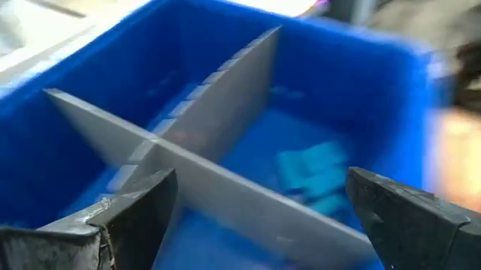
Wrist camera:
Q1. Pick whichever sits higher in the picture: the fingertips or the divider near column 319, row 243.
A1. In the picture, the fingertips appear higher than the divider near column 319, row 243.

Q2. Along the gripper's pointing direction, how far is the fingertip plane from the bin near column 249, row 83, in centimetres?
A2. 30.7 cm or so.

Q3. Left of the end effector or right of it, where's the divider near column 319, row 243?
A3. Confirmed: right.

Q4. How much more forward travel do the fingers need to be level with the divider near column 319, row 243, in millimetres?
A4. About 96 mm.

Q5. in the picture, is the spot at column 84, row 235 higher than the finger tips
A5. No.

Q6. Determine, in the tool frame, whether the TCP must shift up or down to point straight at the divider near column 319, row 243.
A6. Move the gripper down.

